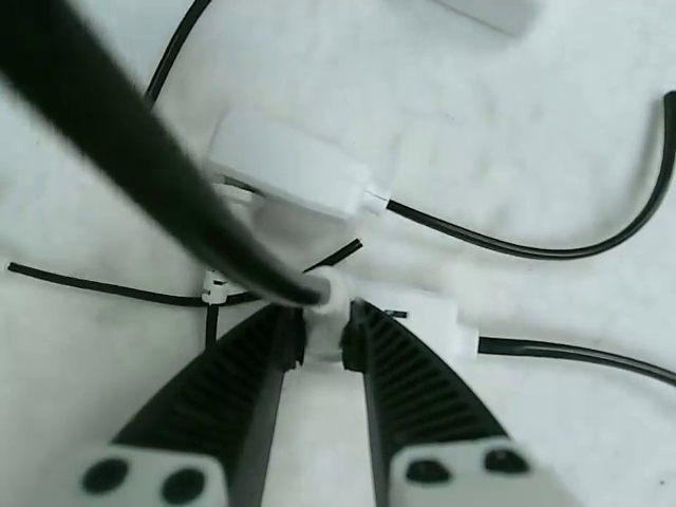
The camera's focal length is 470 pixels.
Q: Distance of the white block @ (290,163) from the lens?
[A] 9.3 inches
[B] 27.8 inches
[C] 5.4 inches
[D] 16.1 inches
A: [C] 5.4 inches
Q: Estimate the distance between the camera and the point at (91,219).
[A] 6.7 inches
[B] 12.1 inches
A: [A] 6.7 inches
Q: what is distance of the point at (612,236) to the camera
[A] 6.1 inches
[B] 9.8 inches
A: [A] 6.1 inches
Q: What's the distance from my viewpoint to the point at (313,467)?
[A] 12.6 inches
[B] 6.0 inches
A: [B] 6.0 inches
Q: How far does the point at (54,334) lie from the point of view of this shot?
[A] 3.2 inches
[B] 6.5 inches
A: [B] 6.5 inches
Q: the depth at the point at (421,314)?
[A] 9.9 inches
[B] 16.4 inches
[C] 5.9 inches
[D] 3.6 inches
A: [C] 5.9 inches
